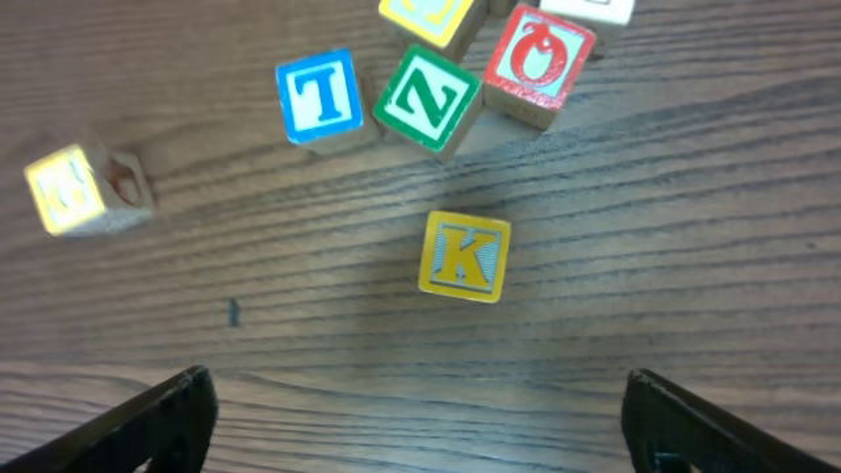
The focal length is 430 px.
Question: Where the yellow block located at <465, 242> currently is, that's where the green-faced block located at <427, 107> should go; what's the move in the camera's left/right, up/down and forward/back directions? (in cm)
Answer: 1.4 right, then 4.8 down, then 0.0 back

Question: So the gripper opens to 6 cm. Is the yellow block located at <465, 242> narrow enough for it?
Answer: yes

